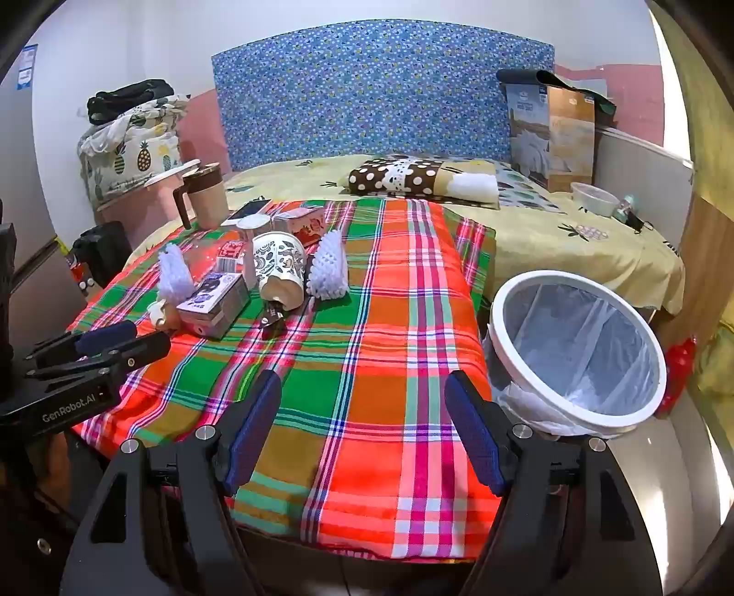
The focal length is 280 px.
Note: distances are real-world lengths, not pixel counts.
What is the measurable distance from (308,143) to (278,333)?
4.717 feet

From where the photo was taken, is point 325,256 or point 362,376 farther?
point 325,256

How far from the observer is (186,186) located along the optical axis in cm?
45.8

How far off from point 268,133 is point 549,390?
1677mm

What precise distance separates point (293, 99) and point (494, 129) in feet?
3.574

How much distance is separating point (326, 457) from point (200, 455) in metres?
0.119

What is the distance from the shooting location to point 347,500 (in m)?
0.135

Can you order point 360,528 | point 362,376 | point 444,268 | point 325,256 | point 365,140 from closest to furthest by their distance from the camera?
point 360,528 < point 362,376 < point 325,256 < point 444,268 < point 365,140

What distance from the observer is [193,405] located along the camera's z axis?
0.196 m

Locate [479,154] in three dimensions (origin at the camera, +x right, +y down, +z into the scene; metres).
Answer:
(0.655, -0.821, 1.286)

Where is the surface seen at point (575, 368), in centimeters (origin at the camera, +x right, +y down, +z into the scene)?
(33.2, 9.7, 33.2)

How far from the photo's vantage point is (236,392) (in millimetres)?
207

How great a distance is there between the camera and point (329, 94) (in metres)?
1.174

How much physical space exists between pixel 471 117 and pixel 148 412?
1652 mm

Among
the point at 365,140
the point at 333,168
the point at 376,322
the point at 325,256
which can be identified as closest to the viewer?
the point at 376,322

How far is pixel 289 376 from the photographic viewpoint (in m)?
0.219

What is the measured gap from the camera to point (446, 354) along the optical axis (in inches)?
9.09

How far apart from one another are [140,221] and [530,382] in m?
1.429

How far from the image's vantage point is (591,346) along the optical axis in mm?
309

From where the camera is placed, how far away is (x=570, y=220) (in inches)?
26.69

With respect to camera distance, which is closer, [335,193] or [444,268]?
[444,268]

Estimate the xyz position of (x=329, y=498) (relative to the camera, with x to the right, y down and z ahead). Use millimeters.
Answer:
(-17, 112, 136)

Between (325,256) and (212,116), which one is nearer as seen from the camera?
(325,256)
